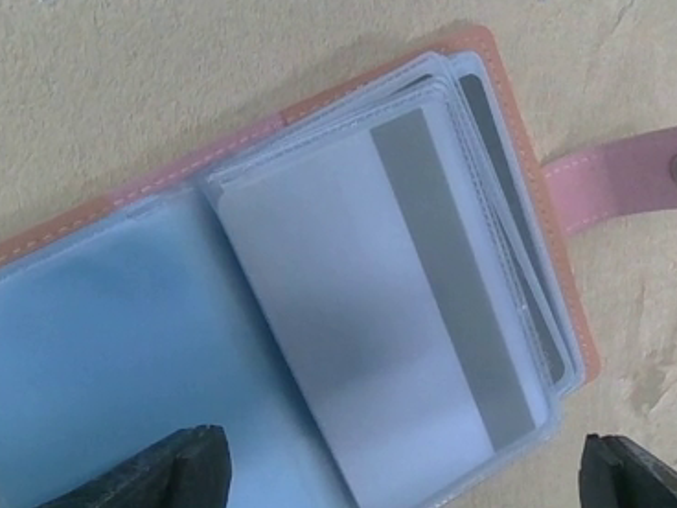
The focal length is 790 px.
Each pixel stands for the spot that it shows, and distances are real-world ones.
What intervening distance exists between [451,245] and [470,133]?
26 millimetres

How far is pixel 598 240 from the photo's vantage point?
0.224 metres

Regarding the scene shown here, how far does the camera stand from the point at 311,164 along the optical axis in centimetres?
16.6

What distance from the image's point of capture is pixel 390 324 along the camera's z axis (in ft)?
0.581

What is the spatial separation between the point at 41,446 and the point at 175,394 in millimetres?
26

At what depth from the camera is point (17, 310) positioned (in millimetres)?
153

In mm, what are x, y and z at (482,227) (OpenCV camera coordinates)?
(34, -6, 182)

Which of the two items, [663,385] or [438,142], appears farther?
[663,385]

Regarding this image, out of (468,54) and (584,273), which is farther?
(584,273)

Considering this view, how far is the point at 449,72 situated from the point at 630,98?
0.074 metres

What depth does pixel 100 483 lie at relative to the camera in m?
0.114

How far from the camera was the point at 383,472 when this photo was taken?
181 millimetres

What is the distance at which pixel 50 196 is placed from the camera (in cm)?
16.4

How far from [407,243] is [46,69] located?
0.258 feet

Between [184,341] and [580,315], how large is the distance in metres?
0.111

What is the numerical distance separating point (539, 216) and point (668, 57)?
70 millimetres

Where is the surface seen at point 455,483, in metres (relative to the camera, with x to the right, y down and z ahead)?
(0.029, 0.056, 0.188)

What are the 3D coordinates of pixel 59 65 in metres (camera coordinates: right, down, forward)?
(-0.053, -0.036, 0.163)

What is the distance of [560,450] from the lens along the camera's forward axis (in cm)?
22.6

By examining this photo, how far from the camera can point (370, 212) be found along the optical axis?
172mm

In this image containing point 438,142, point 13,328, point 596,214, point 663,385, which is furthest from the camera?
point 663,385

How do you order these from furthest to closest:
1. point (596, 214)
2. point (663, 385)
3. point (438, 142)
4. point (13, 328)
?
1. point (663, 385)
2. point (596, 214)
3. point (438, 142)
4. point (13, 328)

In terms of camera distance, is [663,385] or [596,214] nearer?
[596,214]
